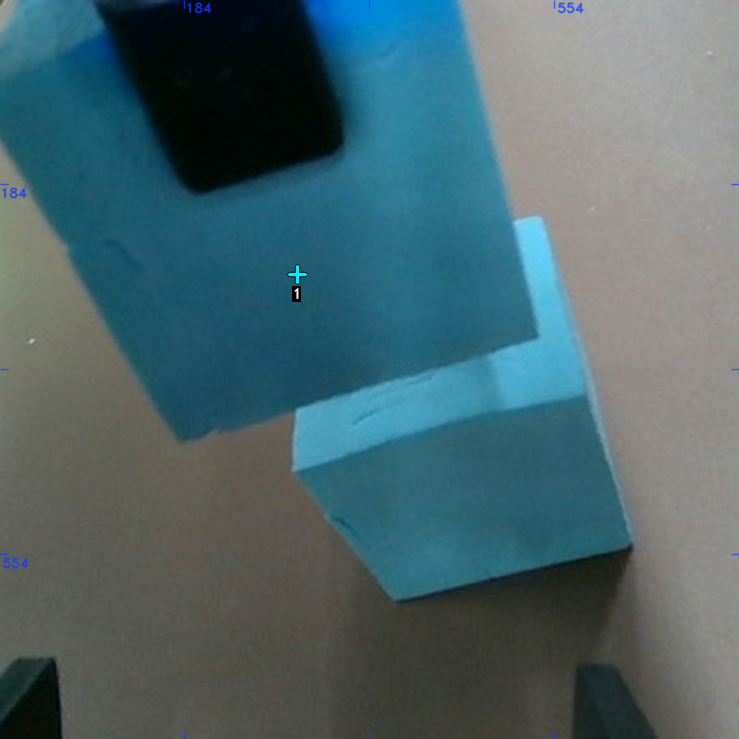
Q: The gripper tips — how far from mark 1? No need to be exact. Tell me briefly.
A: From the end effector fingertips to mark 1 it is 8 centimetres.
